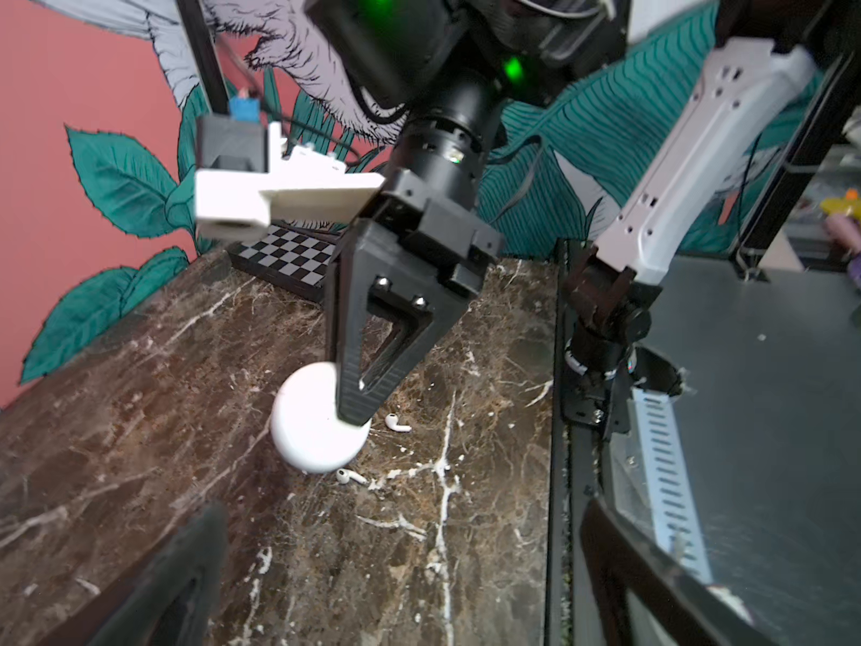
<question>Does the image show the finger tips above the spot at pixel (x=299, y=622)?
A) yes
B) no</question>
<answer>A)</answer>
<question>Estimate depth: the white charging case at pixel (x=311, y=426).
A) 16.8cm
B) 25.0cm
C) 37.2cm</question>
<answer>A)</answer>
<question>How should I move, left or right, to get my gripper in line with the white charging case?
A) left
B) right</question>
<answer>A)</answer>
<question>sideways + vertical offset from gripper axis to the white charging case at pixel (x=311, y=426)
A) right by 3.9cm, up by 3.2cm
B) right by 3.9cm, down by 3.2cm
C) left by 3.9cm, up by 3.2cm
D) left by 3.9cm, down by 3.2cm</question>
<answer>D)</answer>
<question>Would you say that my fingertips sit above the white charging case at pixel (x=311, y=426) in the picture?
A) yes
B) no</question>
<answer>B)</answer>
